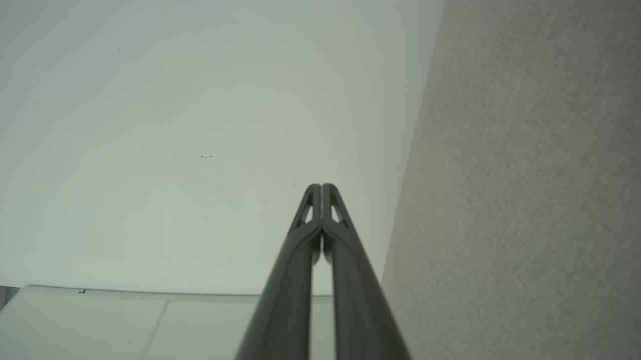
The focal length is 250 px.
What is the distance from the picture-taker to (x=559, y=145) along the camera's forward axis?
5.32 inches

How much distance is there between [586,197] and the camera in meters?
0.121

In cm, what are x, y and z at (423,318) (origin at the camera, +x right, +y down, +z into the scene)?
(13.3, 18.1, 30.3)

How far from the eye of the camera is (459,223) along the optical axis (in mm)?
228

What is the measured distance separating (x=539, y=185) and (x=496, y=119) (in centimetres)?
6.0

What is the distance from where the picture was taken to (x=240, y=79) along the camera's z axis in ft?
1.587

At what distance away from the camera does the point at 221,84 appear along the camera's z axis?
48.9 cm

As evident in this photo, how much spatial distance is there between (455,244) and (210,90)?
1.648ft

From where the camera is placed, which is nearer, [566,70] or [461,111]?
[566,70]

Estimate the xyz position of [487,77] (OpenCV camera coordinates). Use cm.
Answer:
(13.5, -8.0, 19.2)

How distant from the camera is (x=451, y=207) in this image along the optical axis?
241mm

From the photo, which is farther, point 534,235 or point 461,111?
point 461,111

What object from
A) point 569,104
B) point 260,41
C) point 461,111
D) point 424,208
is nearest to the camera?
point 569,104

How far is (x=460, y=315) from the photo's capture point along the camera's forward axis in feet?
0.737

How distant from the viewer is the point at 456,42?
9.22 inches

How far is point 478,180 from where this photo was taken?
0.202m

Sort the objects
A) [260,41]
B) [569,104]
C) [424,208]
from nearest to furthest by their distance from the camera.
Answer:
[569,104], [424,208], [260,41]

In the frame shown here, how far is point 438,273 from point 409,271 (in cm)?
8.8

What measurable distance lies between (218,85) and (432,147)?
16.65 inches

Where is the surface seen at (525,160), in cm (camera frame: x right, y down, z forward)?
(13.7, -1.1, 15.8)

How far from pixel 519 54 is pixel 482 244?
0.473 feet

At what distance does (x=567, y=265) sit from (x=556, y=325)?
3.9cm

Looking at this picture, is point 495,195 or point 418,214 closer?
point 495,195
